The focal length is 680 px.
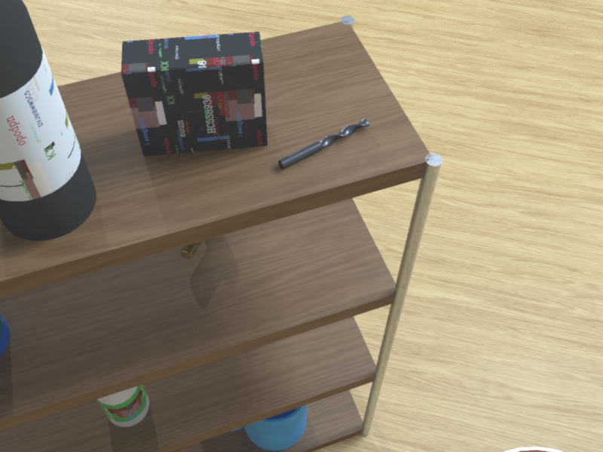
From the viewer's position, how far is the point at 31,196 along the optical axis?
0.385m

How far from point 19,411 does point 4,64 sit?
32.6 cm

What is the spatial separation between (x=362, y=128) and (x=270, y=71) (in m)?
0.086

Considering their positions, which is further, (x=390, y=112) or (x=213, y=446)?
(x=213, y=446)

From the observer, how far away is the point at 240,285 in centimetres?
60.9

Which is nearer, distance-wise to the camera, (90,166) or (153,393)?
(90,166)

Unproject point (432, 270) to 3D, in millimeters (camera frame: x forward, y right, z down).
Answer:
(1061, 203, 68)

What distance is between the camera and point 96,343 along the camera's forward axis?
575 millimetres

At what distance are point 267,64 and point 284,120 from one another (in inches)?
2.35

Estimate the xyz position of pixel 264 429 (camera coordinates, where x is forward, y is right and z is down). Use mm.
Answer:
(819, -44, 244)

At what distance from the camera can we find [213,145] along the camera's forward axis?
458 mm

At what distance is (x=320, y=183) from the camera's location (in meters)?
0.447

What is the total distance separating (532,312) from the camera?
102.0cm

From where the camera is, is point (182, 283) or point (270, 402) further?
point (270, 402)

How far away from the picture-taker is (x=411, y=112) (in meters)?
1.256

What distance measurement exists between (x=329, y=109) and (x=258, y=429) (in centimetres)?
48.0

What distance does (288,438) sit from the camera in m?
0.853

